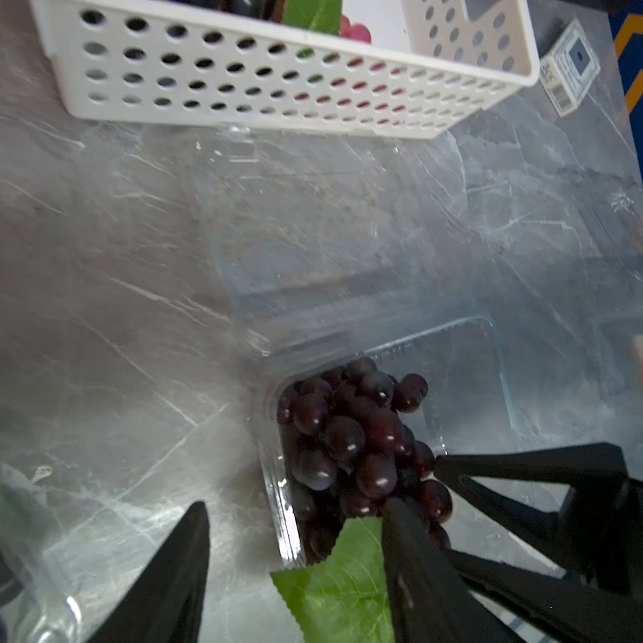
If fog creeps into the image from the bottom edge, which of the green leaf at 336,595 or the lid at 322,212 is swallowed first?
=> the green leaf
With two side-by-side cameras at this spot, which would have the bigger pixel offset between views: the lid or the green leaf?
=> the green leaf
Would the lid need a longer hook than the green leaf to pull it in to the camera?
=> yes
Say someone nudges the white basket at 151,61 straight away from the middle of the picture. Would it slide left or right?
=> left
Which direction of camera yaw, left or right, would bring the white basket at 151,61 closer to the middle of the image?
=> left
